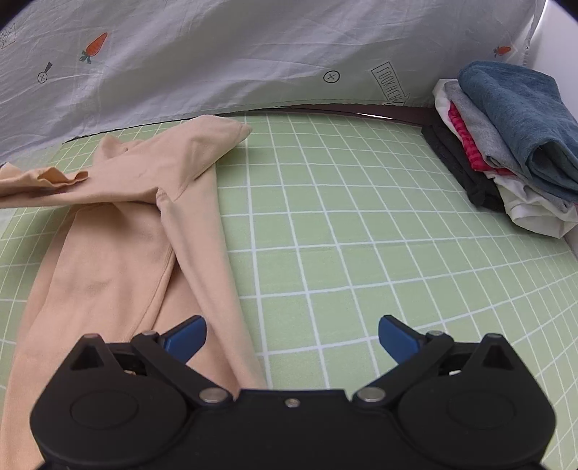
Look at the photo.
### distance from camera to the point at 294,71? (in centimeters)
Estimated at 36.7cm.

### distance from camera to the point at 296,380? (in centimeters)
Estimated at 16.6cm.

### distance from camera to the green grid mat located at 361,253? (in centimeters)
Estimated at 24.6cm.

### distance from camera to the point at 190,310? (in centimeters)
Estimated at 18.2cm.

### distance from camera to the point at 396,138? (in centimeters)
Estimated at 44.0cm.

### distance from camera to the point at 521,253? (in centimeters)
Estimated at 28.1cm.

